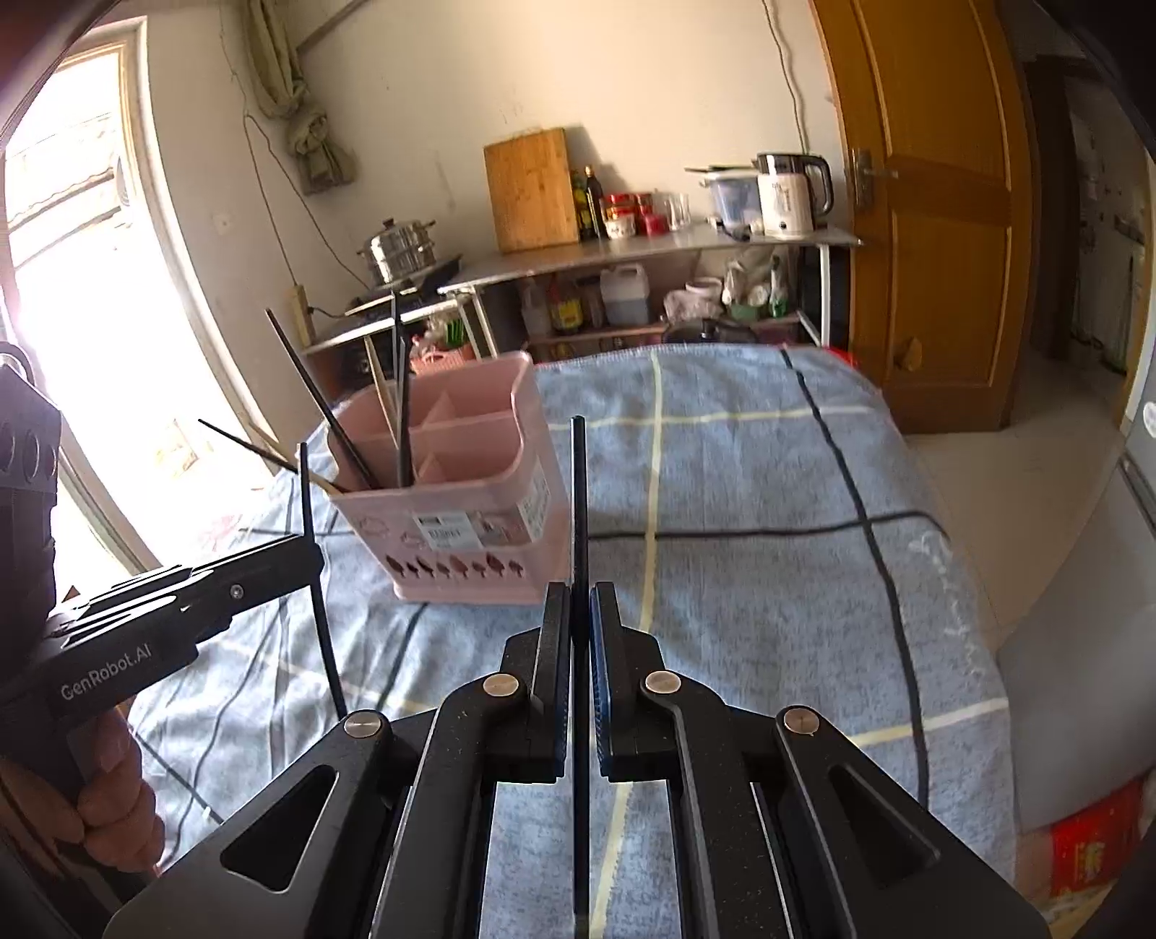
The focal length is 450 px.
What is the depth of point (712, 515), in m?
0.320
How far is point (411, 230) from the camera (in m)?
1.247
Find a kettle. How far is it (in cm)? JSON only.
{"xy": [788, 204], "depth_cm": 86.0}
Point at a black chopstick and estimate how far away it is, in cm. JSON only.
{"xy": [318, 399], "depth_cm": 27.1}
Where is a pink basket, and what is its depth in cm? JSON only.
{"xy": [479, 529], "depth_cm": 26.4}
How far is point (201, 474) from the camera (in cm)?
264.9
